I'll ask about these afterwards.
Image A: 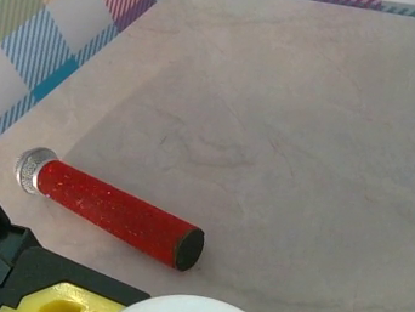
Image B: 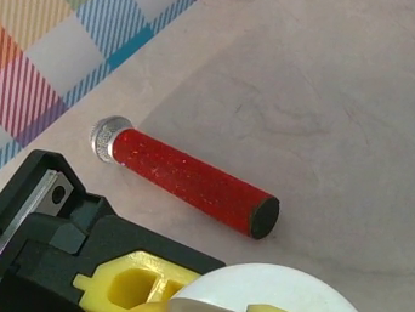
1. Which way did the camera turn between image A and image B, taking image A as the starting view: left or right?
left
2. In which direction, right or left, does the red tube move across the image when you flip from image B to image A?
left
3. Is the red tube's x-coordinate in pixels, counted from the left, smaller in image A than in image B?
yes
